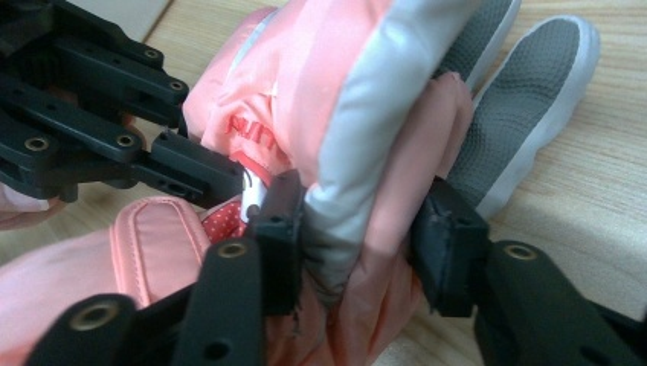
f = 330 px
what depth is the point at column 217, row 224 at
3.6 inches

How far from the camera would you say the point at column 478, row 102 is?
4.4 inches

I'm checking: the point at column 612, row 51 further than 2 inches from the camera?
yes

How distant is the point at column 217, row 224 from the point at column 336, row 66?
2.1 inches

